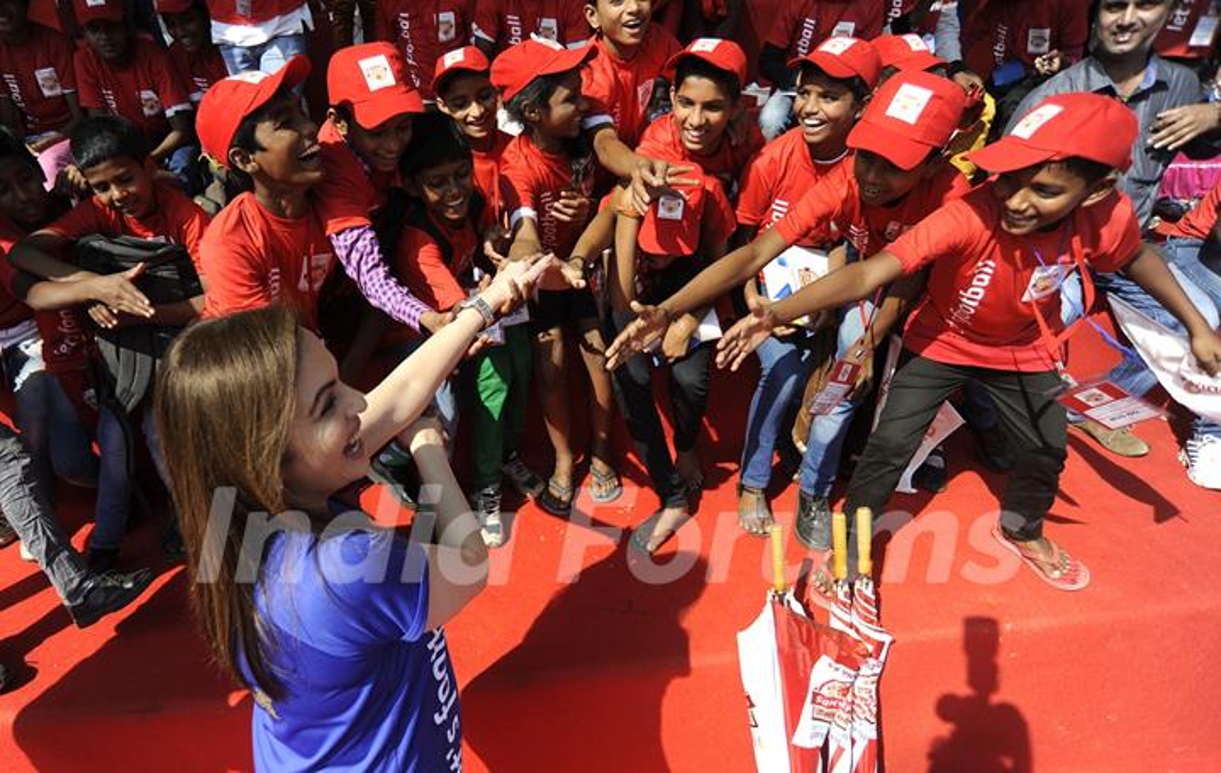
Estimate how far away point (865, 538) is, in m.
1.964
